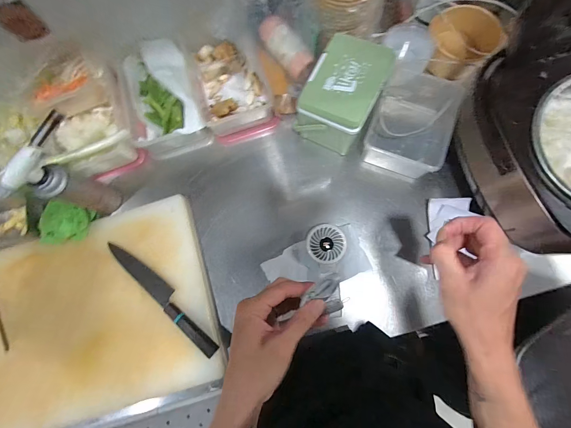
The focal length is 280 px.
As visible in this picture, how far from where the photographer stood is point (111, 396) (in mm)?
589

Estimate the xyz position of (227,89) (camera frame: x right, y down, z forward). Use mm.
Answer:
(-136, -295, 667)

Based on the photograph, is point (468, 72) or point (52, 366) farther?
point (468, 72)

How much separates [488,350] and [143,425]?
160.2 centimetres

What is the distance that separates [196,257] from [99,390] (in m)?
0.338

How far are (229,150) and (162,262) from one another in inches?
11.63

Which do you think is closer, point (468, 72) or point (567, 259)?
point (567, 259)

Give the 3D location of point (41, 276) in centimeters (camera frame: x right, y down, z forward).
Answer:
(-52.6, 13.4, 60.7)

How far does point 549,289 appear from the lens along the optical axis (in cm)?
55.9

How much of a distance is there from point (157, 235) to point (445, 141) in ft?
2.090

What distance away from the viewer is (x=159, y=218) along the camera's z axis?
24.61 inches

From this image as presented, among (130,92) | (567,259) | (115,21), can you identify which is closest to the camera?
(567,259)

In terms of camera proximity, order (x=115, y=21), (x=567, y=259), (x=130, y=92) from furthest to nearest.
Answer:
(x=130, y=92), (x=115, y=21), (x=567, y=259)

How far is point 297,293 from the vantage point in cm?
31.1

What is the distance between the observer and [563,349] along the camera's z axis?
1.644ft

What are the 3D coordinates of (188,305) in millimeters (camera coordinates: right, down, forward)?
(-201, 190, 581)

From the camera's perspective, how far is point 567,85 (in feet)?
1.420

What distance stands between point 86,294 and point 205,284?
252mm

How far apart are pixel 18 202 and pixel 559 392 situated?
3.766 feet

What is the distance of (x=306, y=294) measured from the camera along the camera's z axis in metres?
0.305

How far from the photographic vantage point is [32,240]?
62.5 centimetres

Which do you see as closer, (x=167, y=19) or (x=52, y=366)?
(x=52, y=366)

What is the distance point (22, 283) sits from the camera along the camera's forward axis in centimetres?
60.9
